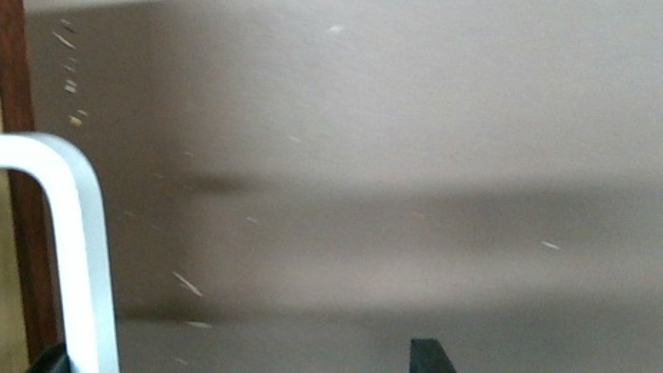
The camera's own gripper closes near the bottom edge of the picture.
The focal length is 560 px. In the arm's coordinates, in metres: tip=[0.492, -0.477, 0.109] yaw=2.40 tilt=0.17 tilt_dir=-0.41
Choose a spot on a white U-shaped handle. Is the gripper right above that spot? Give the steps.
White U-shaped handle: at (59, 166)
Where the gripper would land: (301, 241)
Offset right in the image ≈ -0.038 m
Offset up in the image ≈ 0.063 m
Image right, in the arm's axes = (cos(yaw), sin(yaw)) = (cos(2.40), sin(2.40)) = (-0.737, 0.675)
Image up, in the arm's axes = (-sin(yaw), cos(yaw)) = (-0.675, -0.737)
Move = offset right * image right + offset up * image up = -0.038 * (-0.737, 0.675) + 0.063 * (-0.675, -0.737) = (-0.015, -0.072) m
New position = tip + move = (0.492, -0.477) + (-0.015, -0.072) = (0.477, -0.549) m
Distance to move = sqrt((-0.015)^2 + (-0.072)^2) = 0.074 m
Lined up (within 0.02 m)? 0.074 >= 0.02, so no
